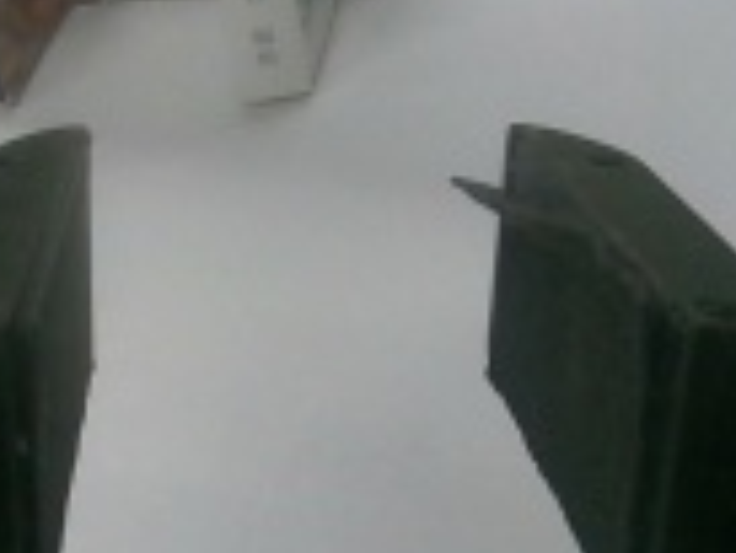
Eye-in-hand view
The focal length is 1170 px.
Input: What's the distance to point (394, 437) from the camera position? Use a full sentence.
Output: The z-distance from the camera to point (394, 437) is 20.9 centimeters.
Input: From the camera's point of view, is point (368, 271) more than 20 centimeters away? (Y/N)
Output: Y.
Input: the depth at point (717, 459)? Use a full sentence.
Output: Point (717, 459) sits 7.6 centimeters from the camera.
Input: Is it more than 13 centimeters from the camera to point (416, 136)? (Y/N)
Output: Y.
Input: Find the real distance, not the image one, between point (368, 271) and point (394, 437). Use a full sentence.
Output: Point (368, 271) and point (394, 437) are 4.0 centimeters apart.
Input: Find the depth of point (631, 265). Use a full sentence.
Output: From the viewpoint of this photo, point (631, 265) is 7.9 centimeters away.
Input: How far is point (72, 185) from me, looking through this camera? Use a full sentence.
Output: The z-distance from the camera to point (72, 185) is 8.9 centimeters.
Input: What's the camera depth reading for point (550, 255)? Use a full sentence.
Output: Looking through the camera, point (550, 255) is about 8.9 centimeters away.
